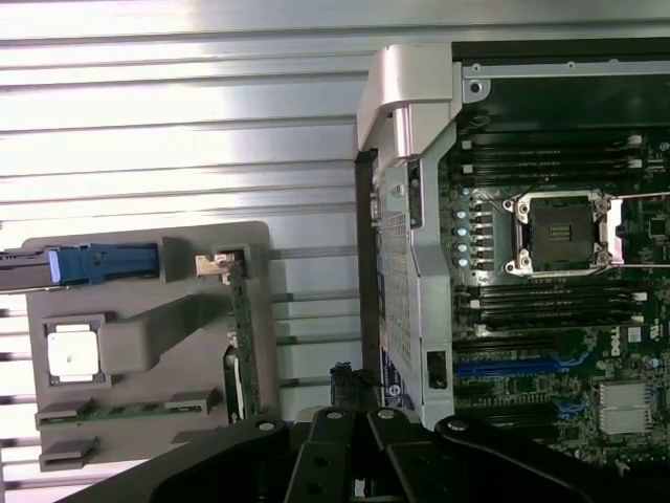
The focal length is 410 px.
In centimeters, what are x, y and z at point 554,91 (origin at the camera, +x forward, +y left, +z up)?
(23.9, -12.9, 9.7)

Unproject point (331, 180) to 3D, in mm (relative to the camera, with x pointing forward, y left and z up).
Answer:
(377, 3, 69)

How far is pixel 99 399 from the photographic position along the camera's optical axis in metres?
0.37

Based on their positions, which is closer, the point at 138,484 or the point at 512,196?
the point at 138,484

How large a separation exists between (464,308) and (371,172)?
0.475 ft

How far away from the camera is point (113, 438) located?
369 mm

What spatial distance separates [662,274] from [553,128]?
167 mm

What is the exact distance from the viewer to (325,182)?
0.38 meters

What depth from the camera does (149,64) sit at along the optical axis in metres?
0.37

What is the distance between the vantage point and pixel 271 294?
37.5cm

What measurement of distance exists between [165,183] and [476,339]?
1.025ft

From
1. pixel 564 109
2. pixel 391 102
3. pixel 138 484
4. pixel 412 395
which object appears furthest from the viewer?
pixel 564 109

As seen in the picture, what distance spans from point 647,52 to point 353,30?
0.770 ft

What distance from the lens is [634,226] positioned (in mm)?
367

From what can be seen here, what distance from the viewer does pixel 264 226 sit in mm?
374

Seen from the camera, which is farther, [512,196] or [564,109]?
[512,196]

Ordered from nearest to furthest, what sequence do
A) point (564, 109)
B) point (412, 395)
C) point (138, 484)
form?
point (138, 484) → point (412, 395) → point (564, 109)

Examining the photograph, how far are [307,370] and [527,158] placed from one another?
10.80 inches

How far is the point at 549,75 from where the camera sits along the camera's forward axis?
21.1 cm

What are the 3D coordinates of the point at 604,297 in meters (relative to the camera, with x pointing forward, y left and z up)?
(0.365, -0.242, -0.036)

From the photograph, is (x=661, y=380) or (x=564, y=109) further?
(x=661, y=380)

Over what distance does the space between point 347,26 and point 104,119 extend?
23.5 centimetres

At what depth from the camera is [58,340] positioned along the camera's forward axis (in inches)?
13.81
